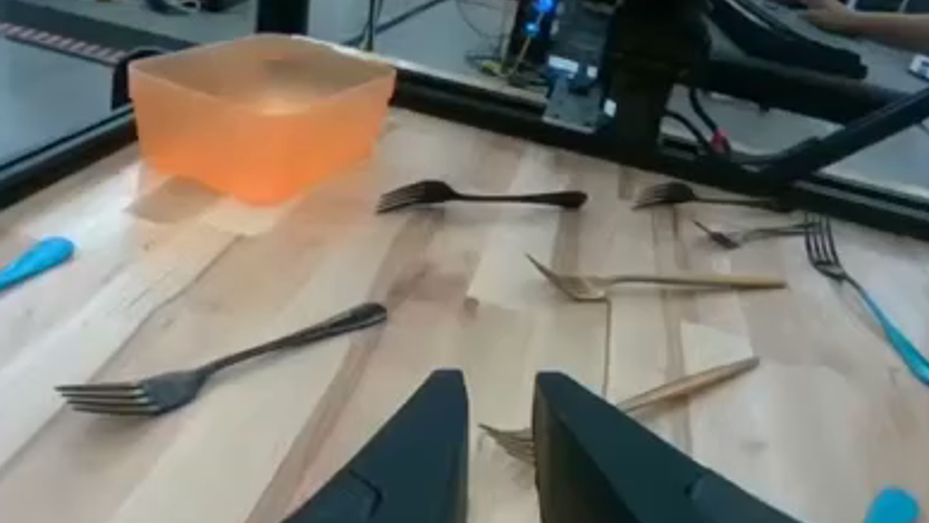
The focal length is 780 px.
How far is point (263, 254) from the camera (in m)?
0.460
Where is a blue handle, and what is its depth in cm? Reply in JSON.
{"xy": [51, 251], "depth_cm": 41.1}
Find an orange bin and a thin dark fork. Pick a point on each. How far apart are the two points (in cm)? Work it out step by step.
Orange bin: pixel (237, 137), depth ≈ 51.0 cm
Thin dark fork: pixel (820, 235), depth ≈ 65.5 cm
Gap across the image ≈ 46.2 cm
Depth gap = 65.5 - 51.0 = 14.5 cm
Total distance = sqrt(gap across the image^2 + depth gap^2) = sqrt(46.2^2 + 14.5^2) = 48.4 cm
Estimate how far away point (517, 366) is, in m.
0.407
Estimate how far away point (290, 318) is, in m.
0.407
